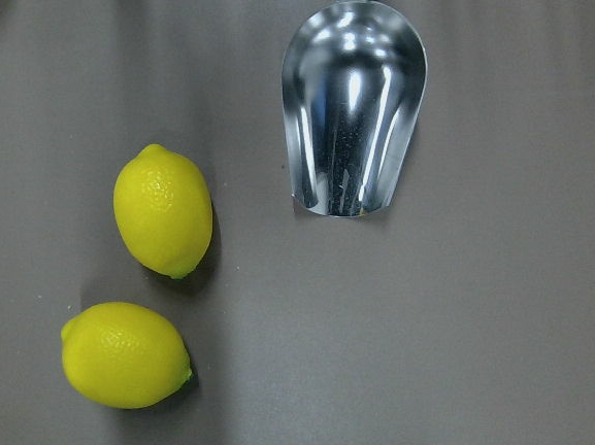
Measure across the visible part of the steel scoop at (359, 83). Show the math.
Physical size ≈ 9.6 cm
Edge pixels: (282, 83), (425, 83)
Apparent size = 425 - 282 = 143 px
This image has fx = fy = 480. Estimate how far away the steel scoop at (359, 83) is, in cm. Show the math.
Depth = focal length · physical size / apparent size = 480 · 9.6 / 143 = 32.2 cm
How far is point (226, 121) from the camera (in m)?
0.364
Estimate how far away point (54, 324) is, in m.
0.371
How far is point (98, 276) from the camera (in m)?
0.369
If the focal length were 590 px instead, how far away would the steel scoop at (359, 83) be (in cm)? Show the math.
Depth = focal length · physical size / apparent size = 590 · 9.6 / 143 = 39.6 cm
